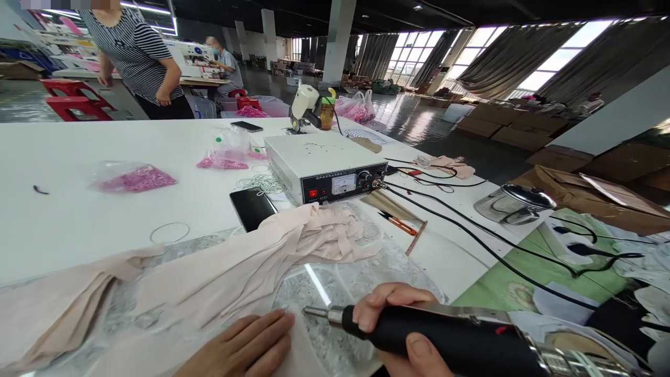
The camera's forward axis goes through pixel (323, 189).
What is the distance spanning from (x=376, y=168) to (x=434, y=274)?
0.322m

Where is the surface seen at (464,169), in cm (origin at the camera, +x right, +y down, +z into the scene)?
(58.8, -10.9, 68.5)

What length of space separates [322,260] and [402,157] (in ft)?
2.203

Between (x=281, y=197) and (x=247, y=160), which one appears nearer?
(x=281, y=197)

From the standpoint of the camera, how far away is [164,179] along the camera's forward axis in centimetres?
43.4

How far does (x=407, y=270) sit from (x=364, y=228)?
12.2cm

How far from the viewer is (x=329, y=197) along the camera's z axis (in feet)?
1.318

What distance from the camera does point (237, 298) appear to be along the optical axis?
0.233 metres

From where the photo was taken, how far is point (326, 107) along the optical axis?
834mm

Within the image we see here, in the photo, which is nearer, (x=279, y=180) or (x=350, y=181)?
(x=350, y=181)

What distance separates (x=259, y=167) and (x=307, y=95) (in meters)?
0.419

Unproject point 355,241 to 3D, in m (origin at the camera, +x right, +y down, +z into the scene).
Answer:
(0.067, 0.143, 0.339)

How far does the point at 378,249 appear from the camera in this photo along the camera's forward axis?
1.096ft

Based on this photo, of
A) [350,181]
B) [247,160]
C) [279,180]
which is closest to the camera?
[350,181]

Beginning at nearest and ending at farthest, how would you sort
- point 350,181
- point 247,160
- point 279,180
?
point 350,181 < point 279,180 < point 247,160

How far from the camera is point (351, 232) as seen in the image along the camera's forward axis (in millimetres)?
349

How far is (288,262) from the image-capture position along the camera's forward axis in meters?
0.273

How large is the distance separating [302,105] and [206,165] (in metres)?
0.476

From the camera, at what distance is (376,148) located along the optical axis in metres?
0.792

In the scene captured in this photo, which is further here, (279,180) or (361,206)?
(279,180)

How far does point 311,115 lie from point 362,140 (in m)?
0.304

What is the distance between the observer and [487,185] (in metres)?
0.640

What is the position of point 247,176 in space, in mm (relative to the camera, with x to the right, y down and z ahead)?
(-225, -48, 494)
